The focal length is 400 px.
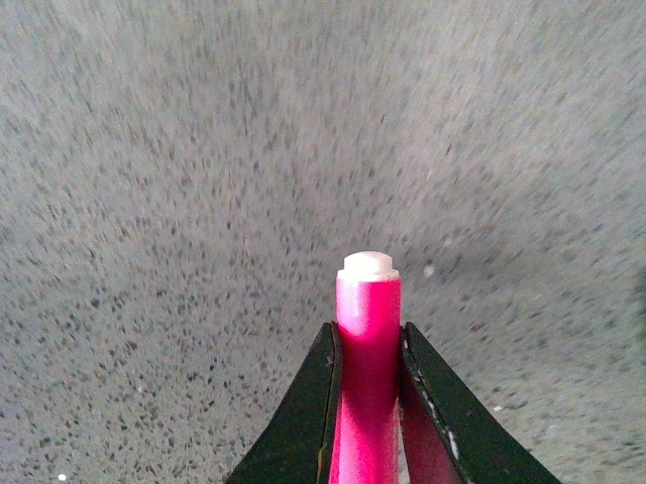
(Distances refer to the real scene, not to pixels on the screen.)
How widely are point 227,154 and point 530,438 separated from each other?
16.0 centimetres

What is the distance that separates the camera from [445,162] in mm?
164

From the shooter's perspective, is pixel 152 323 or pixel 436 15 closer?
pixel 152 323

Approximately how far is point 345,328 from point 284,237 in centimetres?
7.8

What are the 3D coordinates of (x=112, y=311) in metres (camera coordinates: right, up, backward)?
(-0.086, -0.026, -0.163)

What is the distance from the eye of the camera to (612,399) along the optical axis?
13.7 cm

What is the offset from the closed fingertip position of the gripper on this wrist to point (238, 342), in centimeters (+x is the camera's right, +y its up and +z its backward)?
(-4.1, -1.4, -5.5)

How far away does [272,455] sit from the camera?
0.197 feet

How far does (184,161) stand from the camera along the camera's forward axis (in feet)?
0.578

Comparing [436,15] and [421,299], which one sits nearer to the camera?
[421,299]

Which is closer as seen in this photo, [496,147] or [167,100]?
[496,147]

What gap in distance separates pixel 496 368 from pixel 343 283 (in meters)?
0.084

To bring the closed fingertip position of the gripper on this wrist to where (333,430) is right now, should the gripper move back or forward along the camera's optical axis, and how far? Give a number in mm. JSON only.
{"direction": "back", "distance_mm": 27}

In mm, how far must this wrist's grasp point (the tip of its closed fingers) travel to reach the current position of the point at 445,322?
62

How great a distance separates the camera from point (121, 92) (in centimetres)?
18.8

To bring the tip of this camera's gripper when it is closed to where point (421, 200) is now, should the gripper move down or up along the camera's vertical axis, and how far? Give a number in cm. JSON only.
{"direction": "up", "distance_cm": 4.1}

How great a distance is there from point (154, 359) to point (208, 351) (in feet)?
0.071

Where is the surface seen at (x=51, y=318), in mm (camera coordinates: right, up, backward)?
(-112, -30, -165)

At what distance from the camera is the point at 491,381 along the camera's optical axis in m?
0.143

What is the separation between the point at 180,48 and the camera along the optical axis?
0.625 ft

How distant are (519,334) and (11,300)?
205 mm

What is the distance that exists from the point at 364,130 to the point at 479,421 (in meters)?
0.131

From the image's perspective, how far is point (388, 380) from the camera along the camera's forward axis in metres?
0.087

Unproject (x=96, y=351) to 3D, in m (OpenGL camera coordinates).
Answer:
(-0.091, -0.042, -0.160)

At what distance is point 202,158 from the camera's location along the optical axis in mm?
176
